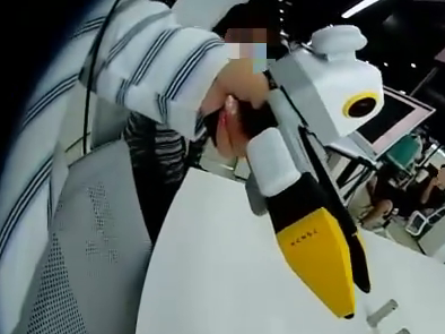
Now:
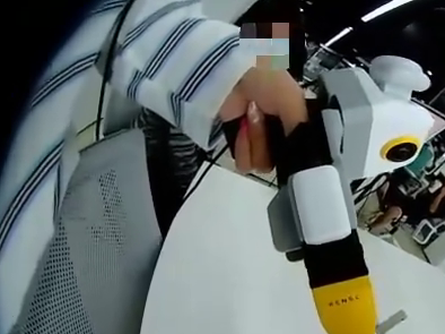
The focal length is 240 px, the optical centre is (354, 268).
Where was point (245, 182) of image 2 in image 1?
[231, 184]
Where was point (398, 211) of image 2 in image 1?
[388, 204]
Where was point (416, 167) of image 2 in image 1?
[403, 158]
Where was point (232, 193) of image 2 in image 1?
[218, 195]
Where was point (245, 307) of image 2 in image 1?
[236, 305]
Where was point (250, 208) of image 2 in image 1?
[237, 209]
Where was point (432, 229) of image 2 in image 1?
[424, 220]
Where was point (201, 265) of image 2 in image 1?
[191, 267]
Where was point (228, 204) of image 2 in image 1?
[215, 206]
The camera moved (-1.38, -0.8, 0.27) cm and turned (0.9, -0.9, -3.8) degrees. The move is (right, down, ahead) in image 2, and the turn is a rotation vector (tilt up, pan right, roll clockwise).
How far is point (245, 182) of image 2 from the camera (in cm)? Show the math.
In image 1: (231, 184)
Lens distortion: too large to triangulate
Depth by eye ≈ 46.6 cm
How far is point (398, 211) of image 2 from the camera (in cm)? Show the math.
In image 1: (388, 204)
Lens distortion: small
Without the rotation = (388, 204) rotated by (-0.9, 0.9, 3.8) degrees = (396, 210)
Disparity in x = 396 − 398 = -2 px, too small to triangulate
Depth by eye ≈ 219.2 cm
